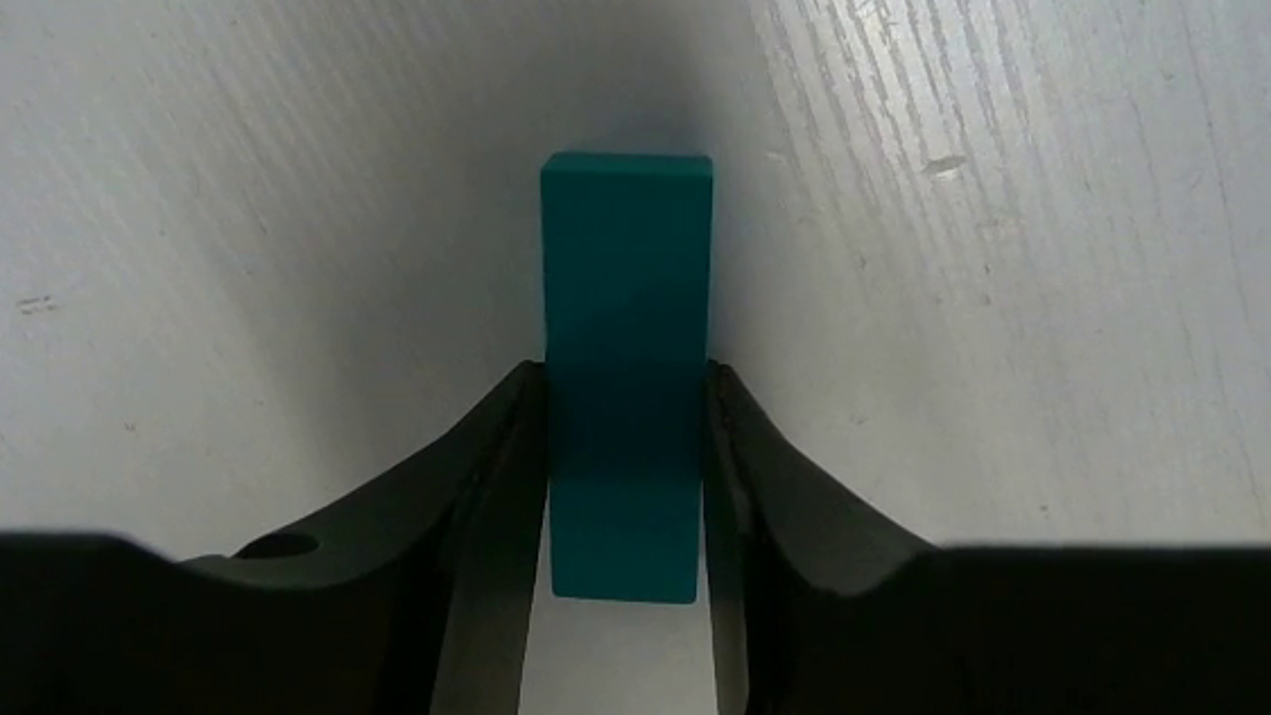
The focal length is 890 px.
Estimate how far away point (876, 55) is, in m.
0.132
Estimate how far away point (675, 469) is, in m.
0.143
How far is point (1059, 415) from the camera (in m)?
0.151
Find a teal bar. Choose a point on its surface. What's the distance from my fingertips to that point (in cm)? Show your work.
Where the fingertips would meet: pixel (628, 384), depth ≈ 14.9 cm
Teal bar: pixel (627, 216), depth ≈ 12.9 cm
Forward = object depth - fingertip depth = 12.9 - 14.9 = -2.0 cm
Right of the fingertips ≈ 0.1 cm
Down from the fingertips ≈ -2.7 cm
Total distance = sqrt(forward^2 + right^2 + down^2) = sqrt((-2.0)^2 + 0.1^2 + (-2.7)^2) = 3.4 cm
